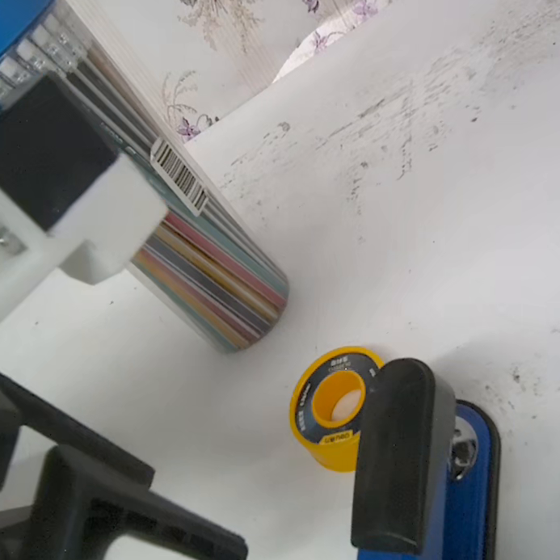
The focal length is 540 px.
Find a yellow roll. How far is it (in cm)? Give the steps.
Position in the image: (333, 391)
Opposite edges: (316, 460), (345, 347)
Apparent span = √((345 − 316)² + (460 − 347)²) = 117 px
True span ≈ 5.4 cm
Distance = focal length × true span / apparent span = 540 × 5.4 / 117 = 24.9 cm
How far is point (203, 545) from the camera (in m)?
0.16
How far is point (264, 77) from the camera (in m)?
0.61
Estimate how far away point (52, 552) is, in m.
0.12
